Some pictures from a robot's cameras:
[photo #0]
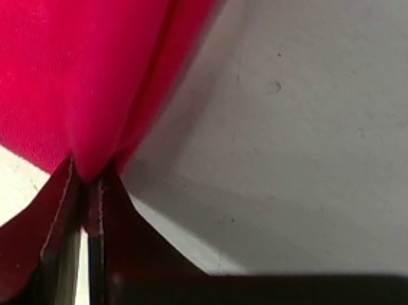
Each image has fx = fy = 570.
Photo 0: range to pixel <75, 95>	112mm
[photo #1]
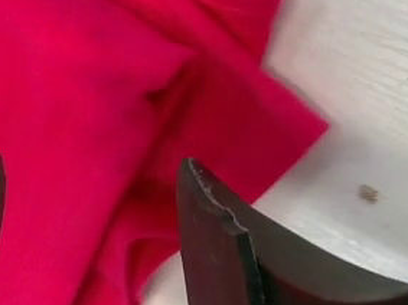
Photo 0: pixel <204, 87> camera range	114mm
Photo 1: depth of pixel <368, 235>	196mm
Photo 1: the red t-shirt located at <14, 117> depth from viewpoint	218mm
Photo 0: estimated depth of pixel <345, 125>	101mm
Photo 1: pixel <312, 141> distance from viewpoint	192mm
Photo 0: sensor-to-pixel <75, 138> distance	119mm
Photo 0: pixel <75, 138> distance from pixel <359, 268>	62mm
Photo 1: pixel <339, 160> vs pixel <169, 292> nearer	pixel <339, 160>
